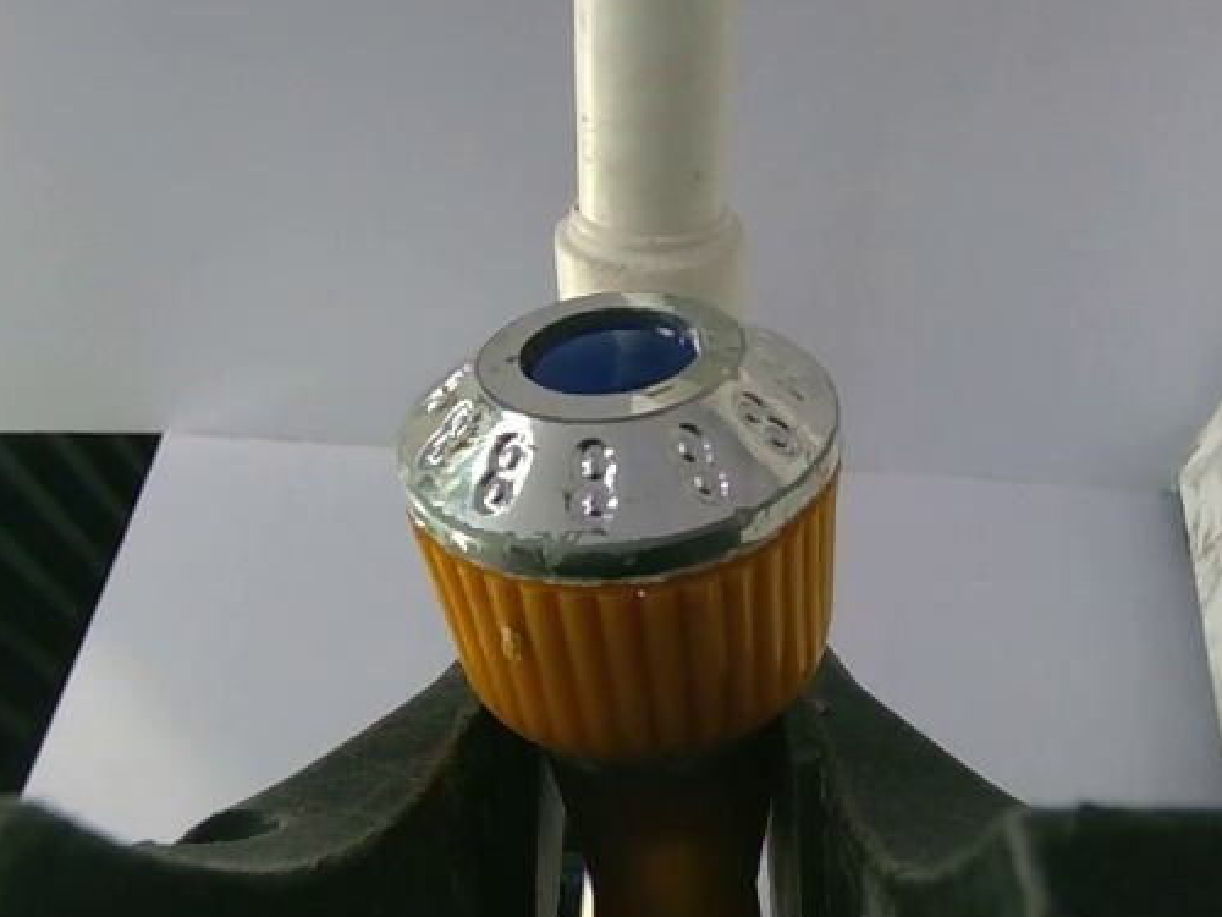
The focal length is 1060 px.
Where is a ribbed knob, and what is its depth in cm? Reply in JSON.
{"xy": [617, 448], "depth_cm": 8.5}
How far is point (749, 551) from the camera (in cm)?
8.6
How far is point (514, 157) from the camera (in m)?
0.680
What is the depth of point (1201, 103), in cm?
61.2
